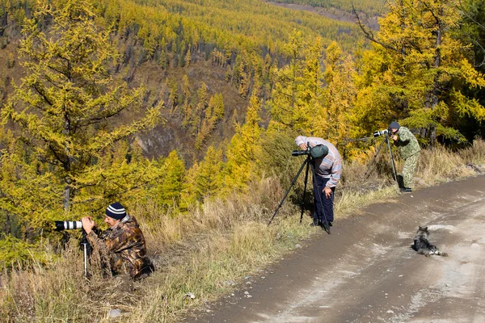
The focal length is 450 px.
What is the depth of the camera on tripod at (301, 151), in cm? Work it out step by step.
Edges: (291, 155), (311, 148)
True size ≈ 31.4 cm
Size in pixels = √((311 − 291)² + (155 − 148)²) = 21 px
Depth = focal length × true size / size in pixels = 450 × 31.4 / 21 = 672.9 cm
